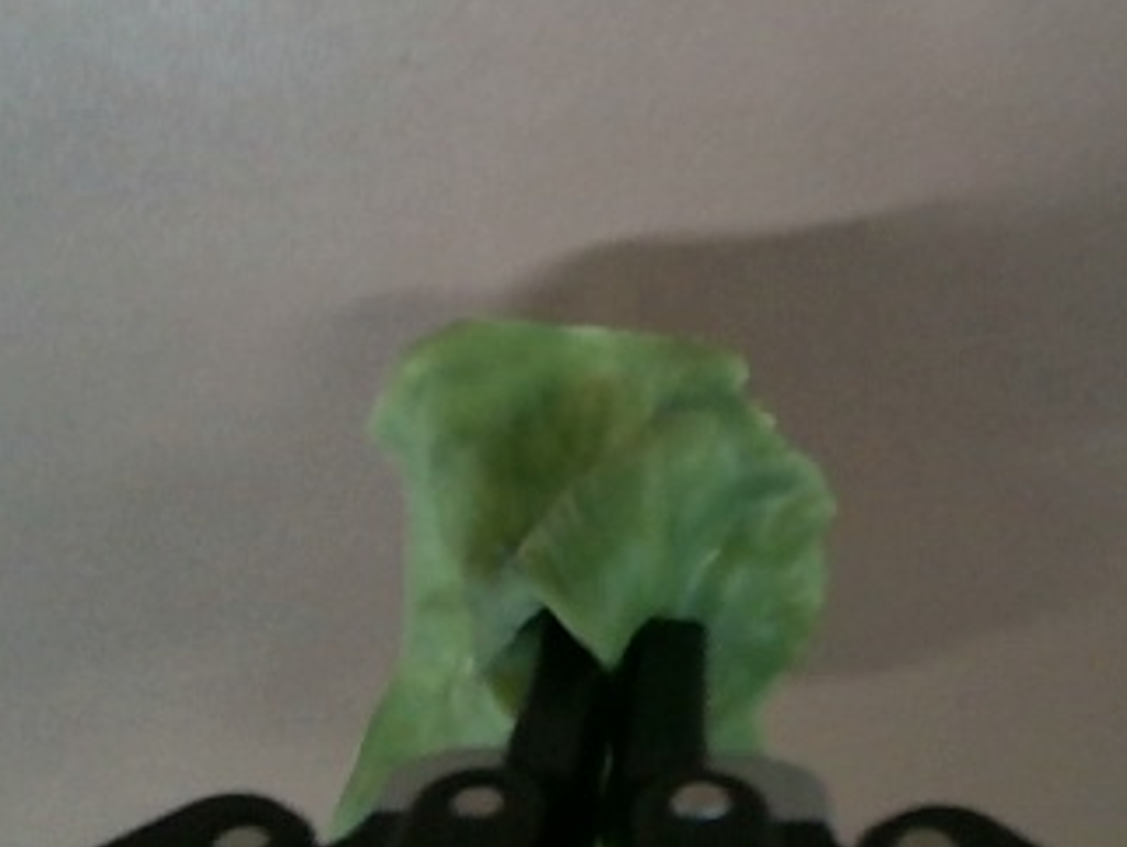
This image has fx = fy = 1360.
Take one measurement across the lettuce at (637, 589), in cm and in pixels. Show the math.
Real size ≈ 5.8 cm
Endpoints: (405, 570), (820, 604)
Apparent size = √((820 − 405)² + (604 − 570)²) = 416 px
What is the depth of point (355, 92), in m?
0.225
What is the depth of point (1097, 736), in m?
0.251
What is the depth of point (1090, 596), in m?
0.244
